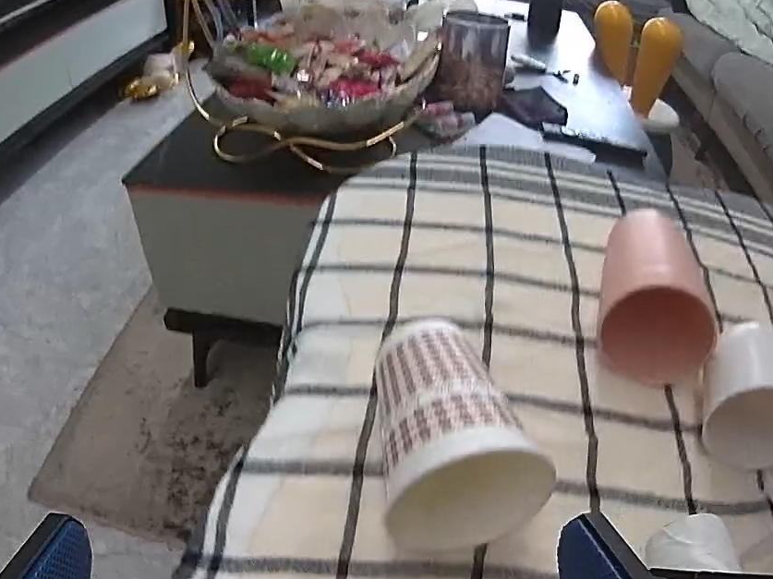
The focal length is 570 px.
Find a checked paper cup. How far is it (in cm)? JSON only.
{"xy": [451, 431], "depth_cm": 20.9}
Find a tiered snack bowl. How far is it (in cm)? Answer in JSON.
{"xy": [323, 79], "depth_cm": 60.5}
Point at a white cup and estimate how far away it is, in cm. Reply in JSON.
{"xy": [754, 409], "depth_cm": 23.2}
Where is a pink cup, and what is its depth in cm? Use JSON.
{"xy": [654, 304], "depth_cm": 28.1}
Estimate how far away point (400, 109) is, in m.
0.583
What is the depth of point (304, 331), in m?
0.341
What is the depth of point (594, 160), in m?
0.655
